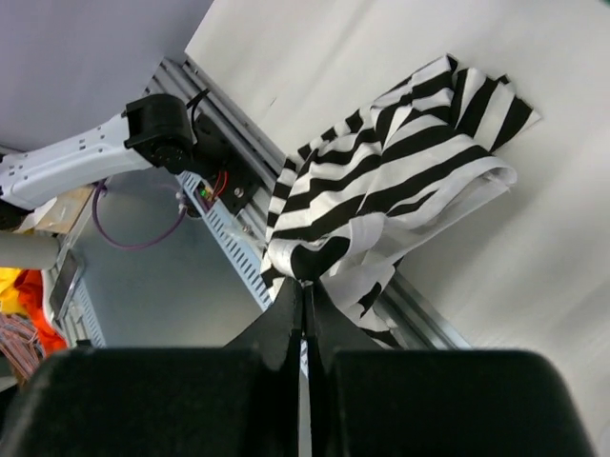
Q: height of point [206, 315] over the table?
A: 0 mm
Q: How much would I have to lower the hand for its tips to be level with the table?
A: 262 mm
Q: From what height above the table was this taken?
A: 385 mm
